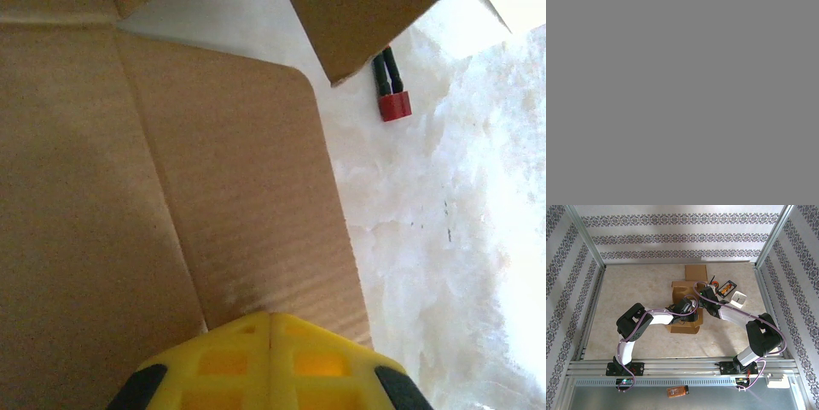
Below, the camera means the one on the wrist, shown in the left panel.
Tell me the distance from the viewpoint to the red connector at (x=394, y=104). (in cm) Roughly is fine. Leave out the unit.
14
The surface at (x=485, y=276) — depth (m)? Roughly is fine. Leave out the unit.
0.19
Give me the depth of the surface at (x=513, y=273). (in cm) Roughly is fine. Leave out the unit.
21
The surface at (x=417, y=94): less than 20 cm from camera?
yes
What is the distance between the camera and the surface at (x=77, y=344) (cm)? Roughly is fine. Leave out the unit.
8
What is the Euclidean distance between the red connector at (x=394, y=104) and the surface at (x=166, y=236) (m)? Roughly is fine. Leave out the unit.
0.11
